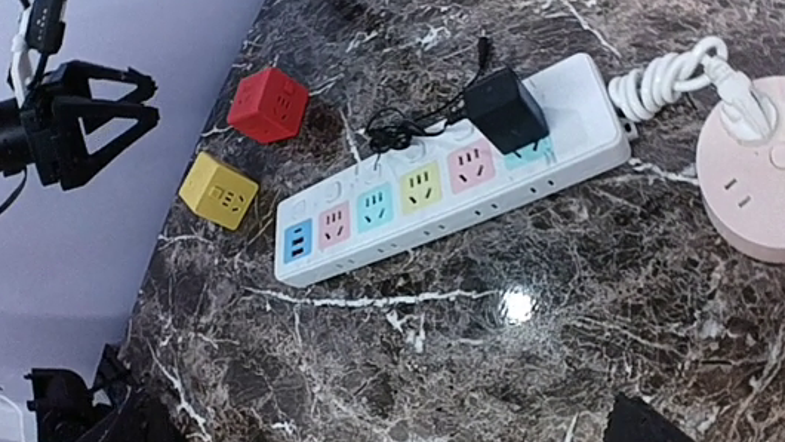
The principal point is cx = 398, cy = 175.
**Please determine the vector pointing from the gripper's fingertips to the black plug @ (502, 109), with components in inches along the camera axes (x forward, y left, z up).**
7.6, -2.4, 3.6

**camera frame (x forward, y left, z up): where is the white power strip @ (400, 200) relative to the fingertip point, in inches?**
10.8, -0.1, 1.3

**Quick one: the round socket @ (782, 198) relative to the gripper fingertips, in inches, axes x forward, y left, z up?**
4.4, -7.7, 1.6

